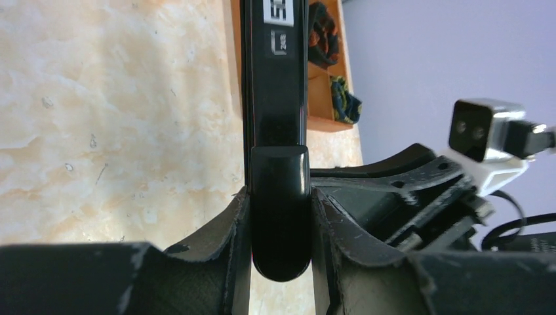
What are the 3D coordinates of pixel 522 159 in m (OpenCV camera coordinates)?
(0.160, 0.001, 0.186)

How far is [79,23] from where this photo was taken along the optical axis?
0.718 feet

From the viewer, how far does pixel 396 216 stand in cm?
19.2

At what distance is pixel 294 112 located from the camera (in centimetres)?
12.7

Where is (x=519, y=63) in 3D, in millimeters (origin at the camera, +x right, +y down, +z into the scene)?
(497, -196, 587)

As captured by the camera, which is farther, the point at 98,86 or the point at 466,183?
the point at 98,86

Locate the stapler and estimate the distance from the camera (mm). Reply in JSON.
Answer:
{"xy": [275, 99], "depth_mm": 125}

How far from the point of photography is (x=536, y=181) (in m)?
0.580

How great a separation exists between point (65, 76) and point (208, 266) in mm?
235

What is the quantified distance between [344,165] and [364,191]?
43.4 centimetres

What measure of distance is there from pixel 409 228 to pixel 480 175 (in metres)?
0.061

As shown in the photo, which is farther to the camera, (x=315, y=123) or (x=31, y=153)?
(x=315, y=123)

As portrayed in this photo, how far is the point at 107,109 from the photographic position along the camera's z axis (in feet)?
0.749

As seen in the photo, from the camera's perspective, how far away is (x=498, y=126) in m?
0.187

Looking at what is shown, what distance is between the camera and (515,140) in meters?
0.185

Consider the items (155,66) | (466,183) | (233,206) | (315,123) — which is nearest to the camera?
(233,206)

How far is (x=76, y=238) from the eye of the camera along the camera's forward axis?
0.201m

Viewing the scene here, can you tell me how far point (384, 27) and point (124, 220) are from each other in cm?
75.5
